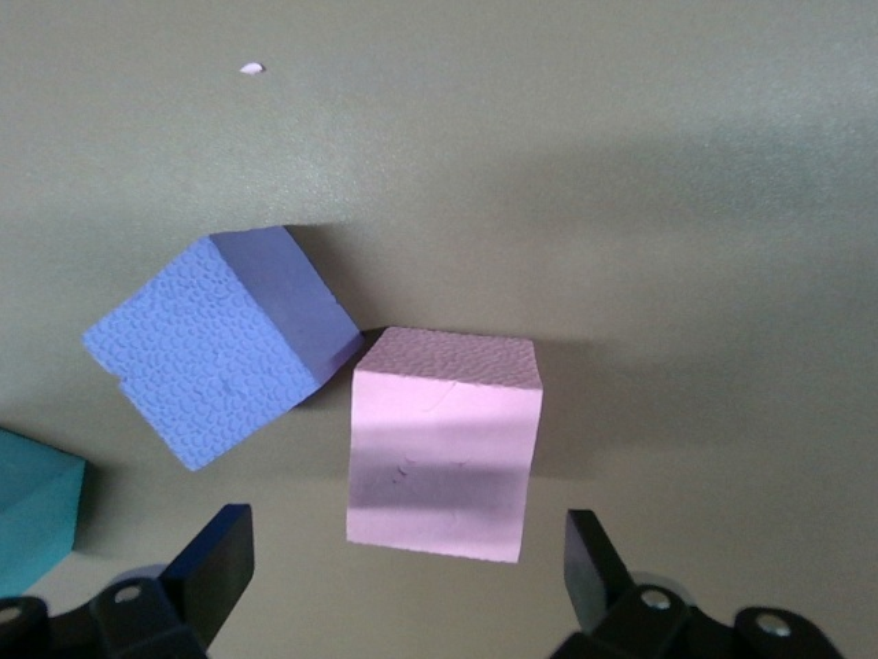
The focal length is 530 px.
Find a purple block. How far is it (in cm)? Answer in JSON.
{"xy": [236, 332], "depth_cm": 16.7}
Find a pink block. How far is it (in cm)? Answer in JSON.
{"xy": [446, 404], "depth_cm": 16.7}
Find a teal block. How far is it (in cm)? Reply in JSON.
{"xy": [41, 477], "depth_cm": 24.1}
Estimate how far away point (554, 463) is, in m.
0.233
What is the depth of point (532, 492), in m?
0.238
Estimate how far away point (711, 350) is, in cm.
21.2
